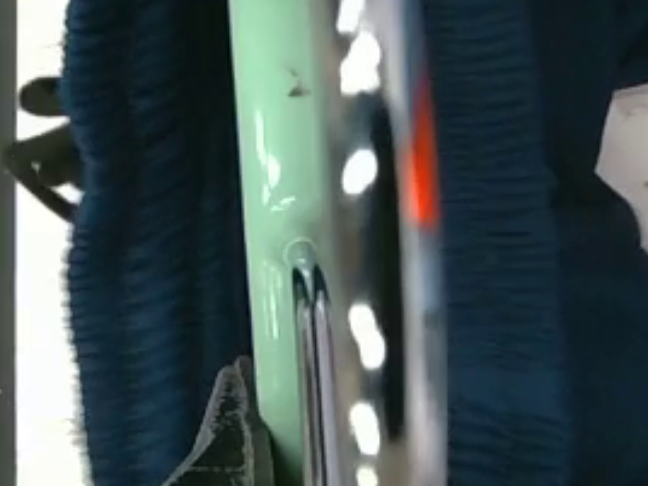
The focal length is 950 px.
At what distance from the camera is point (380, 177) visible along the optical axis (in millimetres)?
67

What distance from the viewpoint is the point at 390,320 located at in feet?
0.223

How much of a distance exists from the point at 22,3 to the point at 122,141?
0.233 m

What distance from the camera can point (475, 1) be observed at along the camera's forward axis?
14.5cm

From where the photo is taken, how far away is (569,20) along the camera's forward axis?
30.4cm

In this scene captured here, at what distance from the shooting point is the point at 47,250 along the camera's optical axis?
1.184 ft

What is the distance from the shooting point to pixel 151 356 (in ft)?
0.513

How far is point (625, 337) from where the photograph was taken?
0.318 metres

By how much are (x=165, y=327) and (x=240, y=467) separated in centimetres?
5.4

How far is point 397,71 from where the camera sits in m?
0.067

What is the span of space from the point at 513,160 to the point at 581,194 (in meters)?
0.170

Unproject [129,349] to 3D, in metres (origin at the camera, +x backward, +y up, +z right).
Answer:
(-0.157, -0.018, -0.032)

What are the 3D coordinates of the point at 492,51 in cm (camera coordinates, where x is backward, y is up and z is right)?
(-14.8, 3.0, 2.6)

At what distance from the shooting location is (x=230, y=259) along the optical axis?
0.152m

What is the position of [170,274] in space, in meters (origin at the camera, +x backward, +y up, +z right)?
(-0.154, -0.005, -0.025)
